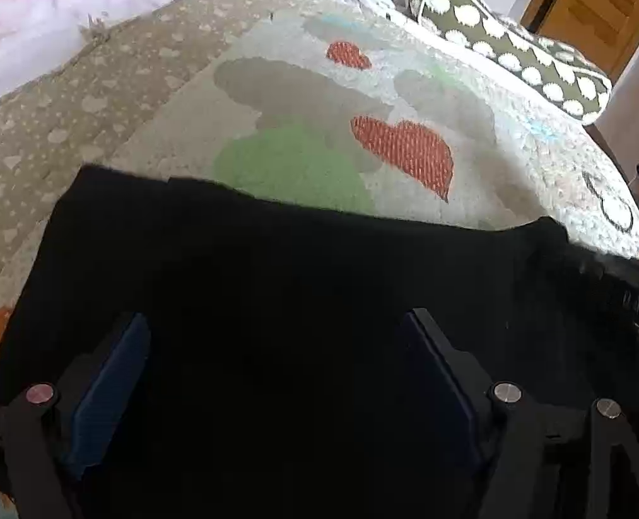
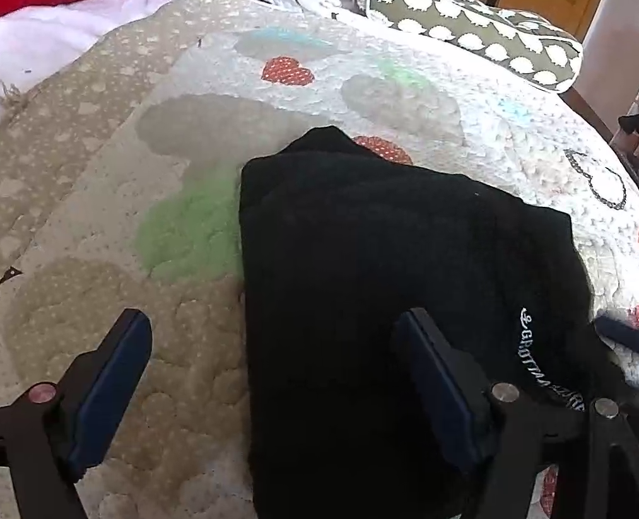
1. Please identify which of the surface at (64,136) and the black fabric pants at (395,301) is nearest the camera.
the black fabric pants at (395,301)
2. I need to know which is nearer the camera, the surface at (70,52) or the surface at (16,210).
the surface at (16,210)
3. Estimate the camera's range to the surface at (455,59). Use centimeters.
about 48.9 cm
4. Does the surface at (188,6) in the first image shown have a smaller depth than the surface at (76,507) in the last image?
no
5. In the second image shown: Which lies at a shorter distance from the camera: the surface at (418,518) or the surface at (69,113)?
the surface at (418,518)
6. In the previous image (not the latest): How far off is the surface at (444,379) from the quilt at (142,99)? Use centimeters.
about 23.8 cm
